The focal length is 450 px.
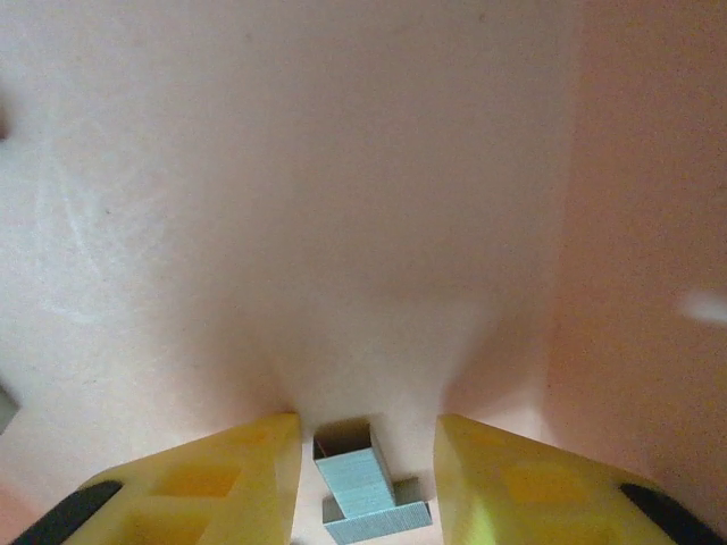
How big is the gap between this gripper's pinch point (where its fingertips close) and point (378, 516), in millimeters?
27

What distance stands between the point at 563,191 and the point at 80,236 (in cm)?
7.0

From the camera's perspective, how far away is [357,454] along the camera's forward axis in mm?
92

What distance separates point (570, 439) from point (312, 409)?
5.0cm

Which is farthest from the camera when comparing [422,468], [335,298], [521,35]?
[422,468]

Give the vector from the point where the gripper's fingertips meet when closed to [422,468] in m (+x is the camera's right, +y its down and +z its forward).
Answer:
(0.013, 0.013, 0.012)

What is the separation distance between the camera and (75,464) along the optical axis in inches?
3.73

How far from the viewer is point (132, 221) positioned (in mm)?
62

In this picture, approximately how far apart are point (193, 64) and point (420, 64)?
26 mm

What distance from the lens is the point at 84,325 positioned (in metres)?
0.073

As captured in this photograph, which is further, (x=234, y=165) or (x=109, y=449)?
(x=109, y=449)

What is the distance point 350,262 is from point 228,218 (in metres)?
0.019

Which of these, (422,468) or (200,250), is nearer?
(200,250)

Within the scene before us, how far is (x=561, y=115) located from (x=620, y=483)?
0.170ft

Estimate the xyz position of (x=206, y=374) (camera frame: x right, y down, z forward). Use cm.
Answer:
(-2.8, 1.9, 8.1)

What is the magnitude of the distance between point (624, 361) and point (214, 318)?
63 mm

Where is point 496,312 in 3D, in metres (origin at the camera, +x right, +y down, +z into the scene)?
(0.024, 0.007, 0.078)

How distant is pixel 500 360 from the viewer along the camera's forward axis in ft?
0.280

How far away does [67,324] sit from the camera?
72mm

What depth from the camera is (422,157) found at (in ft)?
0.197

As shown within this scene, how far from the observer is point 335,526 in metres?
0.107

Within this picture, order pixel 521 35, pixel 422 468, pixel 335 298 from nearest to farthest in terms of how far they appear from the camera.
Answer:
1. pixel 521 35
2. pixel 335 298
3. pixel 422 468

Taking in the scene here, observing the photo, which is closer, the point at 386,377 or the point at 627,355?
the point at 627,355

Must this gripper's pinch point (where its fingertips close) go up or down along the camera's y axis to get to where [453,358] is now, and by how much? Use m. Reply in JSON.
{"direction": "up", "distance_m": 0.017}

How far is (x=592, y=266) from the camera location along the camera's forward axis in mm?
64

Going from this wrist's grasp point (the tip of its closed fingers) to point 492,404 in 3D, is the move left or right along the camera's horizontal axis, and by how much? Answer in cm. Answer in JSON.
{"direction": "right", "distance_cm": 2.6}

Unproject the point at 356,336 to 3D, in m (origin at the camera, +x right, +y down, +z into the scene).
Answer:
(-0.001, 0.011, 0.079)
